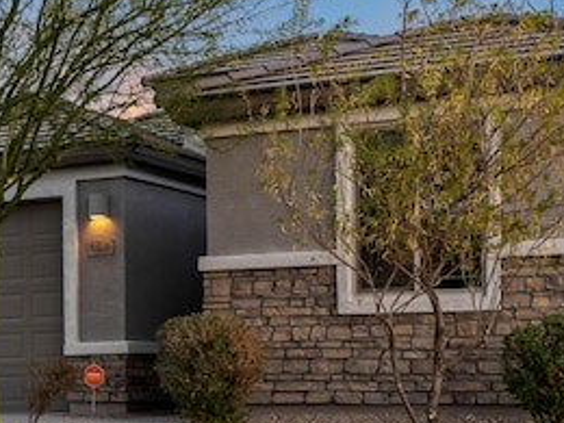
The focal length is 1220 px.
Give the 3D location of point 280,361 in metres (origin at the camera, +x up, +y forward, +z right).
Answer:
(-1.68, 13.61, -0.01)

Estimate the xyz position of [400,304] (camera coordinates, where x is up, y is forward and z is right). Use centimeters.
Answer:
(-98, 1289, 124)

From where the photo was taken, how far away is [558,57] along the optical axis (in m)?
10.6

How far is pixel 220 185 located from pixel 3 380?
427 cm

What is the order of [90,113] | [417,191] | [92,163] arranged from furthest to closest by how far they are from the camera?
[92,163] > [90,113] > [417,191]

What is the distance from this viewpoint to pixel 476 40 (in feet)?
31.4

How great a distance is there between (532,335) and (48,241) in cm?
714

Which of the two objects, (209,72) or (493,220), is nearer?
(493,220)

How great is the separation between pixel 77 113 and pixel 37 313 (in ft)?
18.7

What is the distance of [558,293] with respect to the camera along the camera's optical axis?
1258 cm

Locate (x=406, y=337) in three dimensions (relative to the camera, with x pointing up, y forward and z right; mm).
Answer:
(-1348, 13083, 1329)

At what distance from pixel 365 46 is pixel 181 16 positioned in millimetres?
4077

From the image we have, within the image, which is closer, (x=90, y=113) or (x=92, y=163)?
(x=90, y=113)

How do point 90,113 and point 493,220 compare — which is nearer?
point 493,220

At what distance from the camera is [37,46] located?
9.88 m

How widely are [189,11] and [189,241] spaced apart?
6702 mm

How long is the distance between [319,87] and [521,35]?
11.7 ft

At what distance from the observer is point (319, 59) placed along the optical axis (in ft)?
38.2

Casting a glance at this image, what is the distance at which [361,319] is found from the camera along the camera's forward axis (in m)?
13.3

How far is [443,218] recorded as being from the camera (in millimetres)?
8928

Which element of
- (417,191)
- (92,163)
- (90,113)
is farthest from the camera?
(92,163)

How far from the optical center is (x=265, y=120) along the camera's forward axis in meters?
12.8

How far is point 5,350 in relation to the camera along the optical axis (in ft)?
52.1
